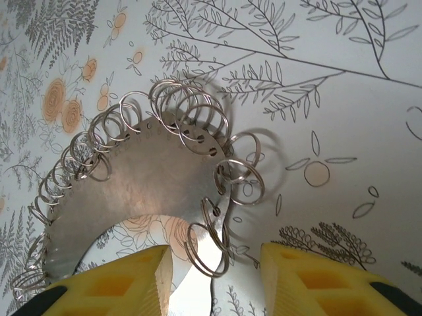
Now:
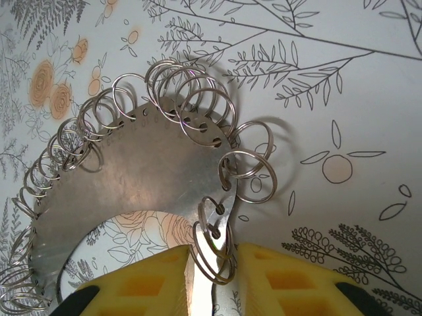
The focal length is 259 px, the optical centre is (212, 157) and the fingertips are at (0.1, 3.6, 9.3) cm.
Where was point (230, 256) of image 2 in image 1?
[225, 253]
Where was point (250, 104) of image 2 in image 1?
[241, 117]
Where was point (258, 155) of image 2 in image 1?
[247, 163]
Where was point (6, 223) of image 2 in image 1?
[21, 230]
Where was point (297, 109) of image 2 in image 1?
[282, 122]
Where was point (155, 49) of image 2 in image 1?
[157, 69]
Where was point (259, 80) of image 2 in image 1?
[249, 96]
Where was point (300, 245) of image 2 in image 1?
[286, 242]
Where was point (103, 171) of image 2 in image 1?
[112, 180]
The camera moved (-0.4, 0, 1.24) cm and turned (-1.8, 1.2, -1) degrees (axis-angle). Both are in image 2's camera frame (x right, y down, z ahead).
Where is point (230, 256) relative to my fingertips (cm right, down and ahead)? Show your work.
In image 1: (225, 253)
Lens distortion: small
With the camera's turn undone = (225, 253) rotated by (1.8, -1.2, 1) degrees = (218, 244)
Disparity in x = 218 - 230 = -12 px
Pixels from centre = 218 - 212 = 6 px
Depth = (focal length * move right - pixels from centre * move ahead) / disparity = (259 * (-0.4) - 6 * 1.24) / (-12) = (-103.6 - 7.44) / (-12) = -111.04 / (-12) = 9.3 cm
Right of the camera = (x - centre x) * depth / focal length = (230 - 212) * 9.3 / 259 = 0.6 cm
Down from the camera = (y - centre y) * depth / focal length = (256 - 157) * 9.3 / 259 = 3.6 cm
Offset = (right, down, depth) - fingertips = (0.6, 3.6, 9.3) - (0.1, 3.6, 9.3) = (0.5, 0.0, 0.0) cm
Between the fingers? yes
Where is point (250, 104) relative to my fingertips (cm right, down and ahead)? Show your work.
In image 1: (241, 117)
Lens distortion: small
With the camera's turn undone = (241, 117) rotated by (1.8, -1.2, 1) degrees = (236, 109)
Disparity in x = 236 - 250 = -14 px
Pixels from centre = 236 - 212 = 24 px
Depth = (focal length * move right - pixels from centre * move ahead) / disparity = (259 * (-0.4) - 24 * 1.24) / (-14) = (-103.6 - 29.76) / (-14) = -133.36 / (-14) = 9.5 cm
Right of the camera = (x - centre x) * depth / focal length = (250 - 212) * 9.5 / 259 = 1.4 cm
Down from the camera = (y - centre y) * depth / focal length = (104 - 157) * 9.5 / 259 = -1.9 cm
Offset = (right, down, depth) - fingertips = (1.4, -1.9, 9.5) - (0.1, 3.6, 9.3) = (1.3, -5.5, 0.2) cm
Between the fingers? no
